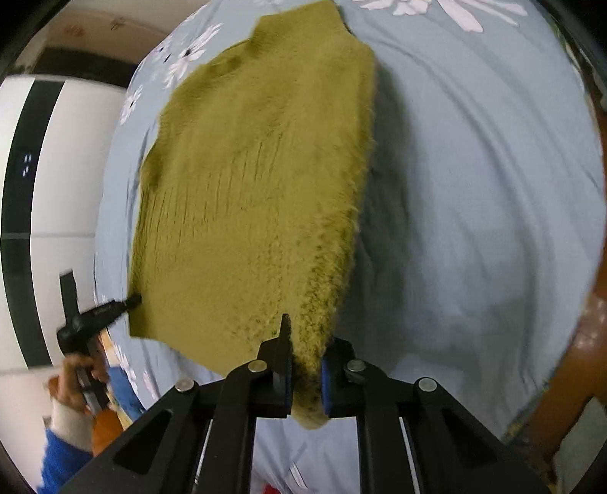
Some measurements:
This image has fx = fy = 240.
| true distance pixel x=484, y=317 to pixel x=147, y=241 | 47 centimeters. |
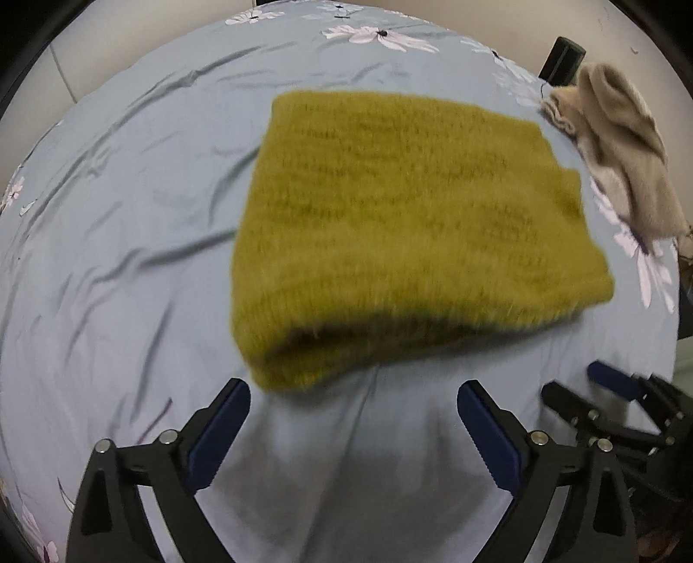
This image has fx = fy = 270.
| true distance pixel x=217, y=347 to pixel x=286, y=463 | 8 centimeters. |
